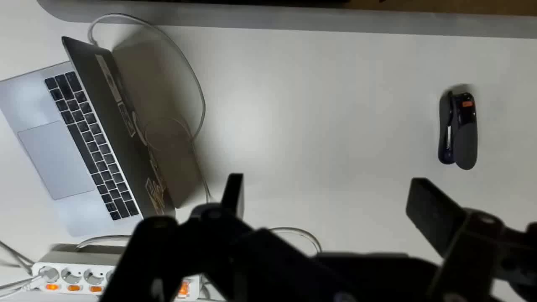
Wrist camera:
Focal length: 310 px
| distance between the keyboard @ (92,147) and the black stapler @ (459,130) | 62.3 cm. |
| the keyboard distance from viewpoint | 54.4 cm. |
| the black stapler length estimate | 12.1 cm. |
